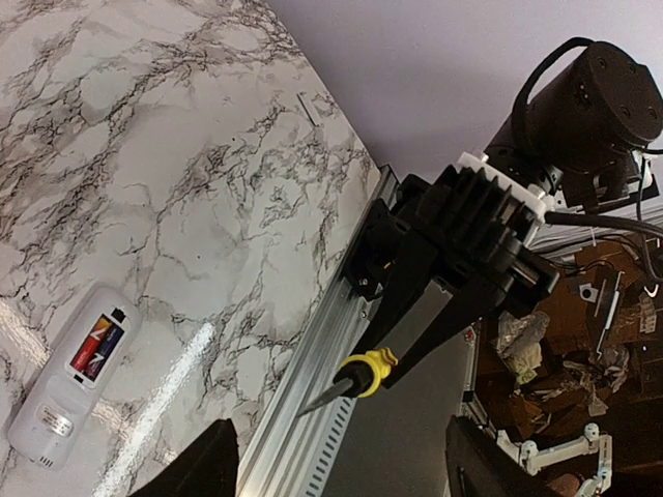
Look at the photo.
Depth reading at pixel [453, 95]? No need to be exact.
roughly 56 centimeters
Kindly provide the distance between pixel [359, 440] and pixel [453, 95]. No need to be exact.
roughly 58 centimeters
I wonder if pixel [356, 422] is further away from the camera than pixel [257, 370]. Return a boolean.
true
